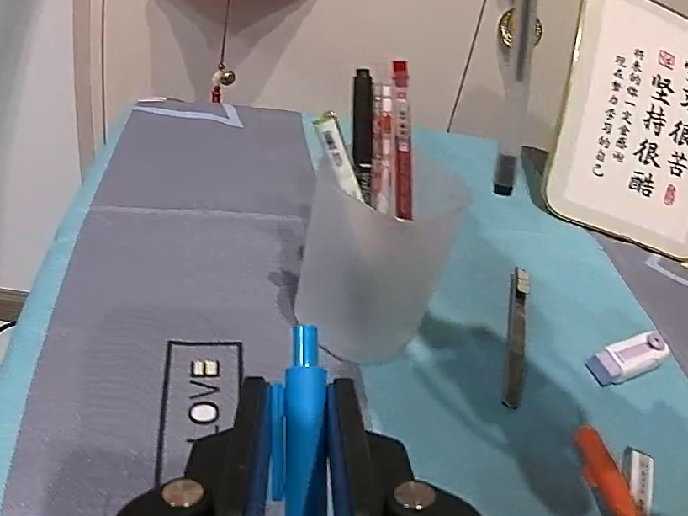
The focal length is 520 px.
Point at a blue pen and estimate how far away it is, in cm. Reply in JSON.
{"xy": [304, 381], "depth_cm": 12.0}
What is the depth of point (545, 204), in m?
0.451
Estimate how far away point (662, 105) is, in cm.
39.2
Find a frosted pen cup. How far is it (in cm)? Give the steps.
Location: (374, 267)
Edge pixels: (308, 228), (439, 277)
Size in pixels = sqrt((439 - 308)^2 + (277 - 228)^2) = 140 px
True size ≈ 6.8 cm
Distance = focal length * true size / size in pixels = 520 * 6.8 / 140 = 25.3 cm
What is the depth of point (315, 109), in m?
0.726
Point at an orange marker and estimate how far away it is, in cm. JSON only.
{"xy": [603, 476], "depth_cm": 21.7}
